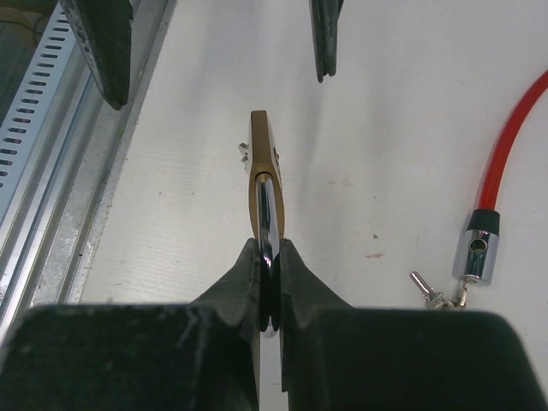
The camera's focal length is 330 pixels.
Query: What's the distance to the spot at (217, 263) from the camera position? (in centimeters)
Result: Roughly 27.7 cm.
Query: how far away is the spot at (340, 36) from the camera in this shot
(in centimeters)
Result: Roughly 34.3 cm.
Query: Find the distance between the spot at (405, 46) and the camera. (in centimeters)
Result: Roughly 33.9 cm.
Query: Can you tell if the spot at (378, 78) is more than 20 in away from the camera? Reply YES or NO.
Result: NO.
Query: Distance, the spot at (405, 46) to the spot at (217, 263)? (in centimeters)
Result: Roughly 28.6 cm.
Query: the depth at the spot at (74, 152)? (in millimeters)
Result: Roughly 308 mm.
